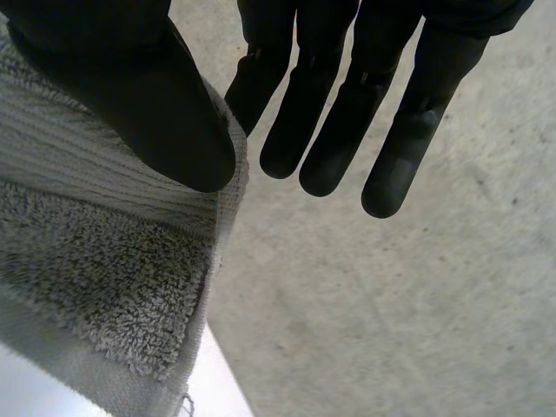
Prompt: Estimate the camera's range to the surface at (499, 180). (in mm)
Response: 572 mm.

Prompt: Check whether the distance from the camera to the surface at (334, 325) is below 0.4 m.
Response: No.

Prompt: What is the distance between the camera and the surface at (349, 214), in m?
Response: 0.619 m.

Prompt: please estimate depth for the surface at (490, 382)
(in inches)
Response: 22.2 in.

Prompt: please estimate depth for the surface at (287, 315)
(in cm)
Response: 63.6 cm.

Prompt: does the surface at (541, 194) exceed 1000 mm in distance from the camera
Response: No.

